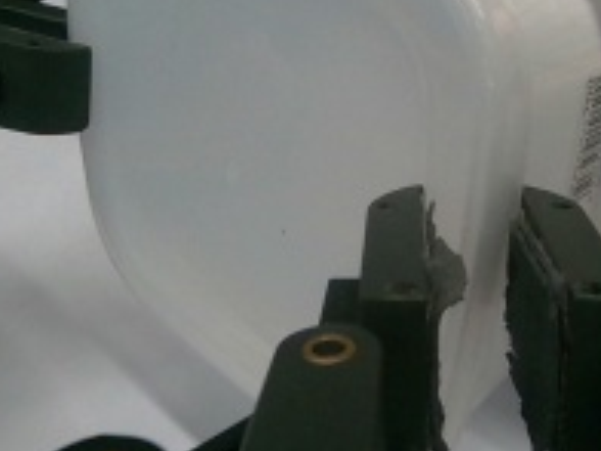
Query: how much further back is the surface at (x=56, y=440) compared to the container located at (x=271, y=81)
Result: About 11.4 cm further away.
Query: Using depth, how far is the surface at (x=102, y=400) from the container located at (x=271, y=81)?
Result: Close to 16.5 cm.
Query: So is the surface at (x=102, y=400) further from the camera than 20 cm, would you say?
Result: yes
